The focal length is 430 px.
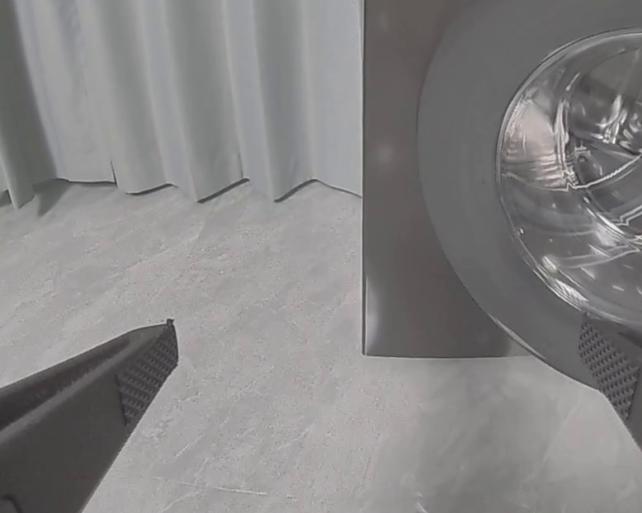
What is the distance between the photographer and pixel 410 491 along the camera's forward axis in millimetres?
599

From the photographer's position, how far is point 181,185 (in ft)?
3.746

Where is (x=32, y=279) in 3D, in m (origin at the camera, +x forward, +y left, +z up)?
(0.922, 0.656, -0.089)

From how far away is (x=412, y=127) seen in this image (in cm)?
45.1

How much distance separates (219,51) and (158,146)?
12.54 inches

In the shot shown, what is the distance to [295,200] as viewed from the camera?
1136mm

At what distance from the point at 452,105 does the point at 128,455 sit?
0.679 metres

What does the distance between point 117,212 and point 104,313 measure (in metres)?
0.360

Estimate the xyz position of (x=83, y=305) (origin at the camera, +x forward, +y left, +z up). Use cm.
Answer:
(87.3, 49.0, -12.4)

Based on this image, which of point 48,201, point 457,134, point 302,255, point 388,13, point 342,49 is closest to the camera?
point 388,13

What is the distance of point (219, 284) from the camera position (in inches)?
36.23

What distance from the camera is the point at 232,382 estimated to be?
2.457ft

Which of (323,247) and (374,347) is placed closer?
(374,347)

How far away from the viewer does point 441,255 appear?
0.572 meters

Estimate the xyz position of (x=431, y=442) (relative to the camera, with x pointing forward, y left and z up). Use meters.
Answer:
(0.651, -0.159, -0.289)

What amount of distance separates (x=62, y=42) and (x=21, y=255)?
0.530 m

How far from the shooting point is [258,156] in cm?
106.5

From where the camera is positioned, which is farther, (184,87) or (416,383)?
(184,87)

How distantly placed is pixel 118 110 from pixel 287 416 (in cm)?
81.0

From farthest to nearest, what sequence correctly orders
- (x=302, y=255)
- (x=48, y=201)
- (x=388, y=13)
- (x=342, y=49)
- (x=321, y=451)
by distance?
(x=48, y=201) → (x=302, y=255) → (x=342, y=49) → (x=321, y=451) → (x=388, y=13)

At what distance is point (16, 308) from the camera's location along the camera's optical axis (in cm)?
85.4

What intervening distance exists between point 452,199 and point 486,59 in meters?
0.166
